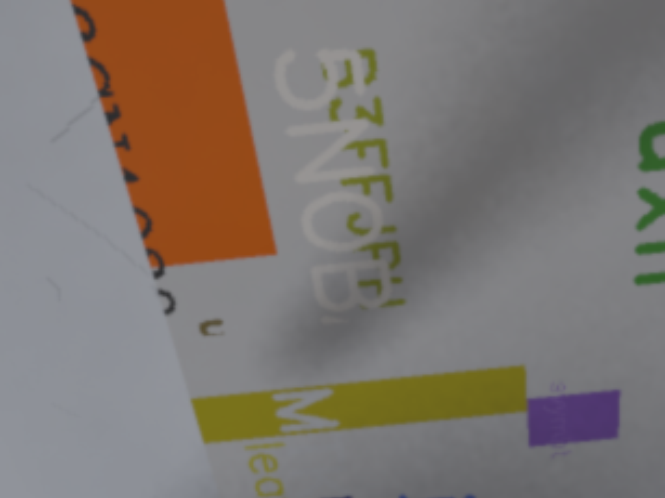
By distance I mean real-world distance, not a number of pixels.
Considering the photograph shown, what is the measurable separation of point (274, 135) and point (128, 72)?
0.017 meters

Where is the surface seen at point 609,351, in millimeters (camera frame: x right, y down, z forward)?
(37, 14, 102)

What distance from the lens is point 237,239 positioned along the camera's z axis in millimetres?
98

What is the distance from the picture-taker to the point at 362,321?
102mm

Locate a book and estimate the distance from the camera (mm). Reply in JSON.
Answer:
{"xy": [616, 263], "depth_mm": 96}

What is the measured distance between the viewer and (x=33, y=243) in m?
0.114

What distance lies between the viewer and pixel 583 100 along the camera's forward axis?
0.087 meters

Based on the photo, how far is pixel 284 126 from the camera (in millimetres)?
91

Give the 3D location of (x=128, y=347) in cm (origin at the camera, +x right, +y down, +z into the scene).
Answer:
(-3.0, 1.5, 12.2)

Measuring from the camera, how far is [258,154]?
0.304 ft

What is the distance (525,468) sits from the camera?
112 millimetres

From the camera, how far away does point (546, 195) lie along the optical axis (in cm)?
9.3
